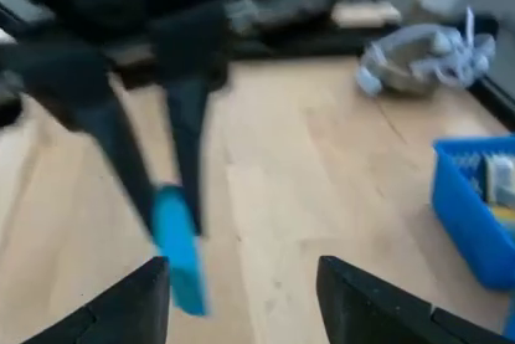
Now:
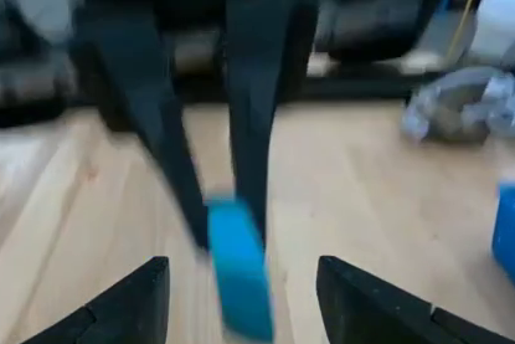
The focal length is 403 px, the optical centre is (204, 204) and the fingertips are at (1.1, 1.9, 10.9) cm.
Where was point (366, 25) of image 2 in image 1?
[287, 12]
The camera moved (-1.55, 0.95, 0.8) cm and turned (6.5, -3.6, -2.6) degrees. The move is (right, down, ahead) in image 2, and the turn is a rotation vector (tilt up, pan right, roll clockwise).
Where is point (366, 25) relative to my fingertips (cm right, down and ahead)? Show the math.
In image 1: (287, 12)
Lens distortion: small
Corrected for the turn = (287, 12) rotated by (-6.5, 3.6, 2.6) degrees = (317, 67)
Parallax in x = 317 - 366 = -49 px
Pixels from centre = 317 - 204 = 113 px
Depth = (focal length * move right - pixels from centre * move ahead) / parallax = (403 * (-1.55) - 113 * 0.8) / (-49) = (-624.65 - 90.4) / (-49) = -715.05 / (-49) = 14.6 cm
Right of the camera = (x - centre x) * depth / focal length = (366 - 204) * 14.6 / 403 = 5.9 cm
Down from the camera = (y - centre y) * depth / focal length = (25 - 204) * 14.6 / 403 = -6.5 cm
Offset = (right, down, depth) - fingertips = (5.9, -6.5, 14.6) - (1.1, 1.9, 10.9) = (4.8, -8.4, 3.7) cm
Between the fingers? no
